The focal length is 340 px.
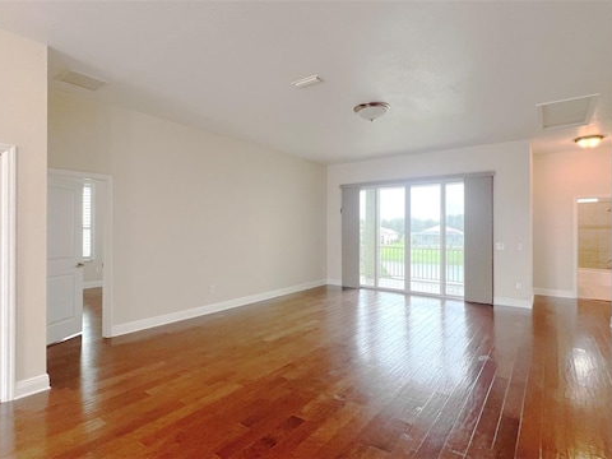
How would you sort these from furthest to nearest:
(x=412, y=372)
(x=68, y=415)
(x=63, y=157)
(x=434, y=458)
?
(x=63, y=157) > (x=412, y=372) > (x=68, y=415) > (x=434, y=458)

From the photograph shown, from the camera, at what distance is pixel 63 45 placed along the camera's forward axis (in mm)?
2798

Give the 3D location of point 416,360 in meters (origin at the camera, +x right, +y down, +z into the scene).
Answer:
(1.12, 1.32, 3.42)

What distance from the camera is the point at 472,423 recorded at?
229 cm

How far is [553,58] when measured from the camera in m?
2.90

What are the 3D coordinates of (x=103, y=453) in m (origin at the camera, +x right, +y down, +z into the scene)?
(-1.18, 1.31, 2.00)

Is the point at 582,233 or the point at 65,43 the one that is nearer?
the point at 65,43

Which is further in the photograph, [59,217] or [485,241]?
[485,241]

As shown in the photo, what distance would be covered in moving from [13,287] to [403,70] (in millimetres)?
3743

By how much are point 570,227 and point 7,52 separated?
27.5 feet

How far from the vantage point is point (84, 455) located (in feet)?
6.51

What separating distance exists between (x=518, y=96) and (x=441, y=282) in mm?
3735

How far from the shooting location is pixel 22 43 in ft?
8.88

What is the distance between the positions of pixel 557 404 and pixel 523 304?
141 inches

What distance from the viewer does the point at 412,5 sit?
2.25 meters

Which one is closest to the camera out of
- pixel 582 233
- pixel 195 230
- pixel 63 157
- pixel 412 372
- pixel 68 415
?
pixel 68 415

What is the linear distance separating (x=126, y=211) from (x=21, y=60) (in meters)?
1.98

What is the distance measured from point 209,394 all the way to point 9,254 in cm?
189

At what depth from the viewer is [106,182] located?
13.8 ft

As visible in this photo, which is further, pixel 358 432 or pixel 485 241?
pixel 485 241

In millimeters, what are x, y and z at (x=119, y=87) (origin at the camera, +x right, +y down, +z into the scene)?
(-1975, -1504, 3614)

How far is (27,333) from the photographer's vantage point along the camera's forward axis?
275 centimetres

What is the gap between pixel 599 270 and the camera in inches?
341
